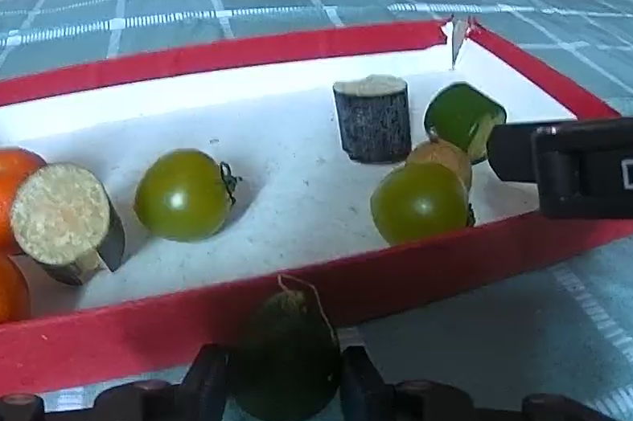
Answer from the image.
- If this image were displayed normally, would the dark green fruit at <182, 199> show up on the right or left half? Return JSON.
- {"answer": "left"}
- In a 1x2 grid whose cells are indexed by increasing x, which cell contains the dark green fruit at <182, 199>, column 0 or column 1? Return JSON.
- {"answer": "column 0"}
